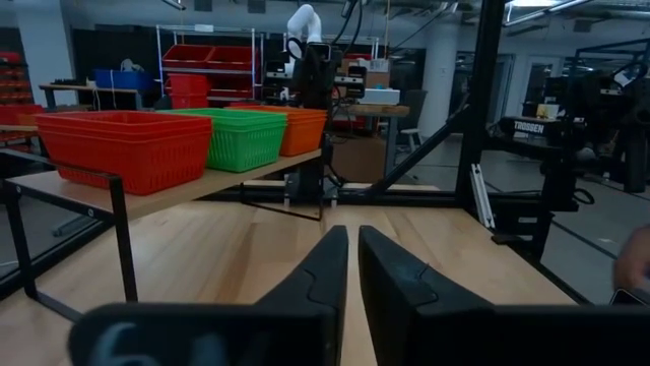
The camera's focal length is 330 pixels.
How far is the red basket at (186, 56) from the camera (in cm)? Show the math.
Physical span: about 54.7 cm
Edge pixels: (164, 56), (209, 56)
Span in pixels = 209 - 164 = 45 px
Distance from the camera = focal length * physical span / span in pixels = 330 * 54.7 / 45 = 401.1 cm
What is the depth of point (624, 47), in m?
4.939
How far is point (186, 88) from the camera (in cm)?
212.0
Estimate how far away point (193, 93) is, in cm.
215.0
